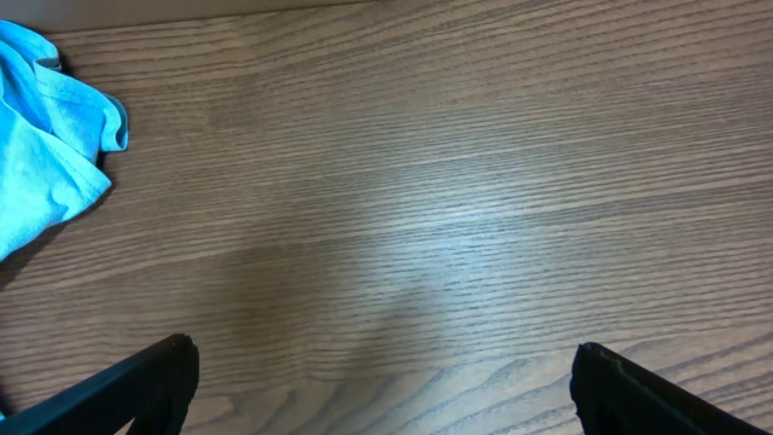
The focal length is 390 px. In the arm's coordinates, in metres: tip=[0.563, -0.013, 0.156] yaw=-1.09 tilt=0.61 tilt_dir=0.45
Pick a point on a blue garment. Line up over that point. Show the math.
Blue garment: pixel (63, 121)
Spot straight below the gripper: (380, 308)
Gap right in the picture ≈ -0.191 m
Gap up in the picture ≈ 0.109 m
Picture right, in the arm's axes = (cos(yaw), sin(yaw)) = (cos(-1.09), sin(-1.09)) = (0.462, -0.887)
Picture up, in the arm's axes = (-sin(yaw), cos(yaw)) = (0.887, 0.462)
Move = gap right × picture right + gap up × picture up = -0.191 × (0.462, -0.887) + 0.109 × (0.887, 0.462) = (0.008, 0.220) m
New position = tip + move = (0.563, -0.013) + (0.008, 0.220) = (0.571, 0.207) m
Distance to move = √(0.008² + 0.220²) = 0.220 m
Lined up already (within 0.02 m)? 0.220 ≥ 0.02, so no
